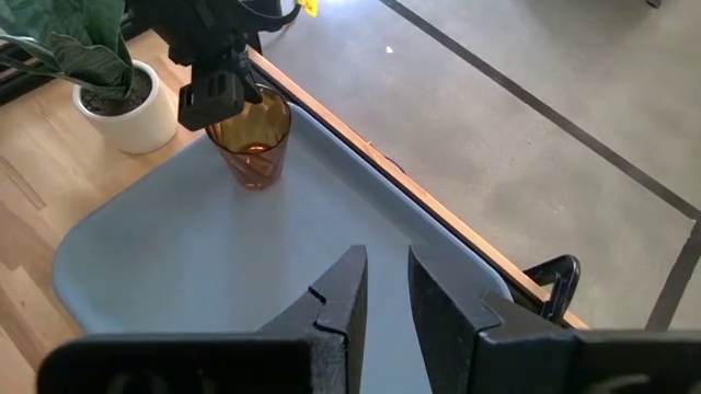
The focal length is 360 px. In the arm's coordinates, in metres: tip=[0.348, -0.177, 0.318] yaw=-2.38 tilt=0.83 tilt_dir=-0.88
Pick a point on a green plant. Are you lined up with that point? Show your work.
Green plant: at (57, 23)
Spot straight below the gripper: (345, 345)
Gap right in the picture ≈ -0.273 m
Gap up in the picture ≈ 0.250 m
Picture right, in the arm's axes = (cos(yaw), sin(yaw)) = (cos(-2.38), sin(-2.38)) = (-0.724, -0.690)
Picture up, in the arm's axes = (-sin(yaw), cos(yaw)) = (0.690, -0.724)
Move = gap right · picture right + gap up · picture up = -0.273 · (-0.724, -0.690) + 0.250 · (0.690, -0.724) = (0.370, 0.007) m
Goal = tip + move = (0.348, -0.177) + (0.370, 0.007) = (0.718, -0.170) m
Distance to move = √(0.370² + 0.007²) = 0.370 m
Lined up (within 0.02 m)? 0.370 ≥ 0.02, so no
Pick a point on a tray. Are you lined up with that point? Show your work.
Tray: at (198, 253)
Spot straight below the gripper: (345, 345)
Gap right in the picture ≈ -0.177 m
Gap up in the picture ≈ 0.100 m
Picture right, in the arm's axes = (cos(yaw), sin(yaw)) = (cos(-2.38), sin(-2.38)) = (-0.724, -0.690)
Picture up, in the arm's axes = (-sin(yaw), cos(yaw)) = (0.690, -0.724)
Move = gap right · picture right + gap up · picture up = -0.177 · (-0.724, -0.690) + 0.100 · (0.690, -0.724) = (0.197, 0.050) m
Goal = tip + move = (0.348, -0.177) + (0.197, 0.050) = (0.545, -0.127) m
Distance to move = √(0.197² + 0.050²) = 0.203 m
Lined up (within 0.02 m)? 0.203 ≥ 0.02, so no
